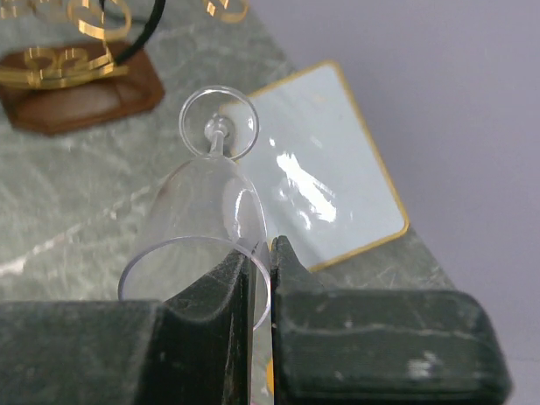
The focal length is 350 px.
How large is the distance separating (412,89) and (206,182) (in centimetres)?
49.0

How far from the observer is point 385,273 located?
0.636m

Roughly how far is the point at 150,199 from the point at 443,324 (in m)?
0.517

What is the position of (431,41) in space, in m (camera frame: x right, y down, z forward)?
(0.233, -0.232, 0.482)

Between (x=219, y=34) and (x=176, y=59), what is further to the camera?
(x=219, y=34)

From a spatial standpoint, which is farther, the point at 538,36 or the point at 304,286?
the point at 538,36

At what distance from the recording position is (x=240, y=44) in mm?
664

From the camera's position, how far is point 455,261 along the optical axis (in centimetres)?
65.9

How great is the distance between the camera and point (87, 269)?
0.455 m

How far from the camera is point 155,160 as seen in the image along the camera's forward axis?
0.533 metres

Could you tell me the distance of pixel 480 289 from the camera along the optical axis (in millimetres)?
650

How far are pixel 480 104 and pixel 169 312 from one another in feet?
1.836

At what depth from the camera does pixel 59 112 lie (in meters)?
0.488

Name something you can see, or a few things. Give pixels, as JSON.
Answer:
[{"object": "clear wine glass", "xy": [204, 215]}]

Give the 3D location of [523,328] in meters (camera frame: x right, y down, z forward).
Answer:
(0.025, 0.012, 0.032)

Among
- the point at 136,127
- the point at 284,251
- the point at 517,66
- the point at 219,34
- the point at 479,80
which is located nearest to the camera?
the point at 284,251

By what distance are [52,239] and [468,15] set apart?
2.011ft

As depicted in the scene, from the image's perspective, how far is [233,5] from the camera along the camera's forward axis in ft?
2.249
